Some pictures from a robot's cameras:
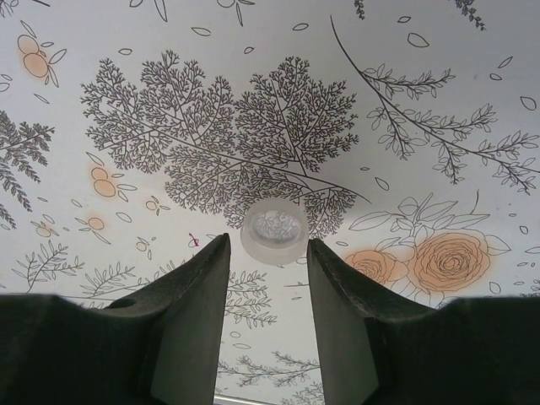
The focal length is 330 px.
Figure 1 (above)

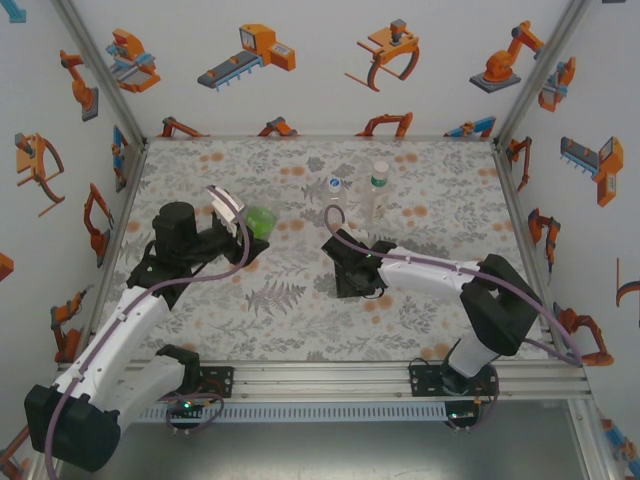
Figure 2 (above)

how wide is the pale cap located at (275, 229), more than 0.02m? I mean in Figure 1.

Yes.

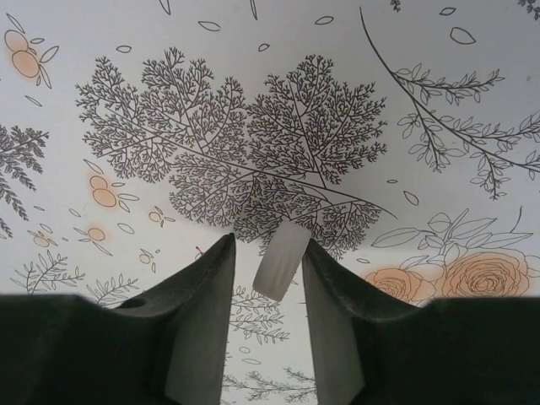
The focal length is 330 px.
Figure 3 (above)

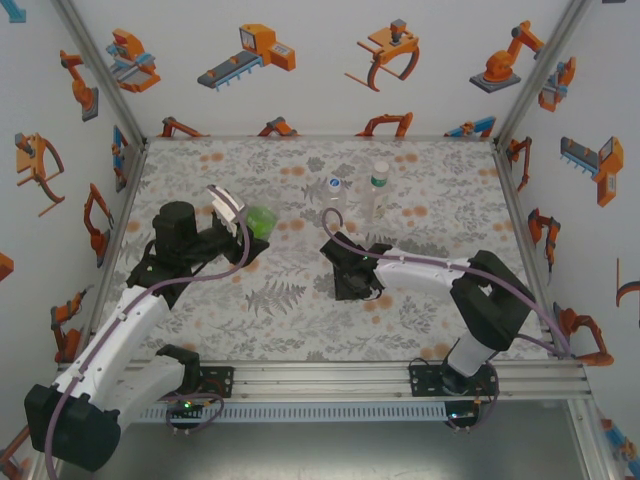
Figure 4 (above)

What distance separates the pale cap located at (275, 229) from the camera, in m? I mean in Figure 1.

0.169m.

